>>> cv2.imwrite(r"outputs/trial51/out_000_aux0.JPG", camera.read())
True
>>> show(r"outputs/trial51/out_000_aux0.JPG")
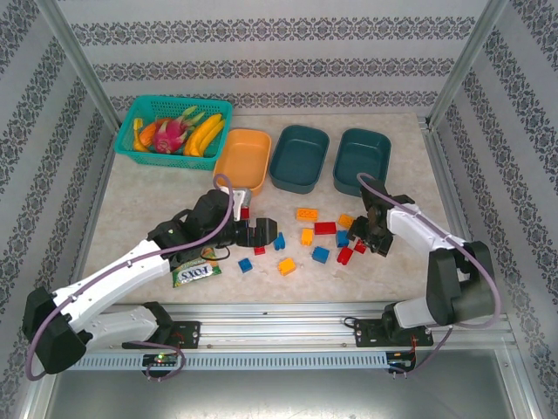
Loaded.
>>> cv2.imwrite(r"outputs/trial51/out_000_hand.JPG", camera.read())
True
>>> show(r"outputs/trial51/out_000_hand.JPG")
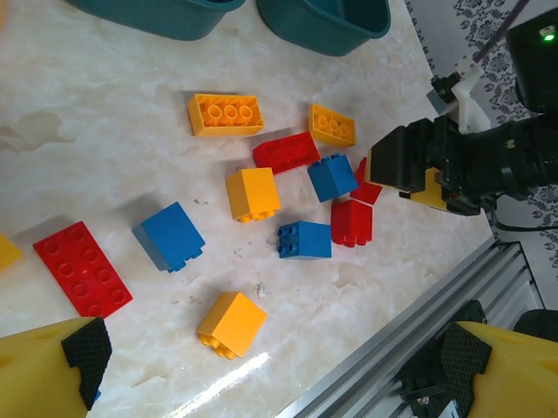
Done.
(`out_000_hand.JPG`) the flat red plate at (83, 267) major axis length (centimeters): 6.3
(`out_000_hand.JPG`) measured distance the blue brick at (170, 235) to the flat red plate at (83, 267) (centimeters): 5.8
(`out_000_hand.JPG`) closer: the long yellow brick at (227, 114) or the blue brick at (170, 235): blue brick
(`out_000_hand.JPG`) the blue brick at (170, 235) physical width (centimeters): 3.9
